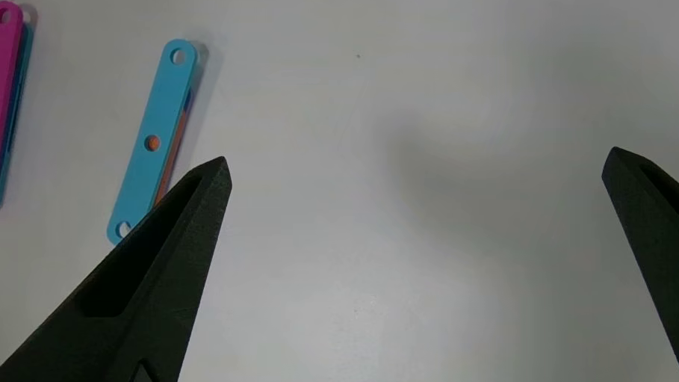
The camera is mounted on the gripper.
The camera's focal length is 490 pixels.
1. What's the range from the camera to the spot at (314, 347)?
roughly 0.260 m
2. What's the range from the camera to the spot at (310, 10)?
roughly 0.273 m
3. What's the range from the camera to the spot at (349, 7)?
roughly 0.268 m
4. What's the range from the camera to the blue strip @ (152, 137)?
roughly 0.279 m
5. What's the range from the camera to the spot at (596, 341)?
roughly 0.229 m
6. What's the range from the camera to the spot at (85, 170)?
roughly 0.298 m
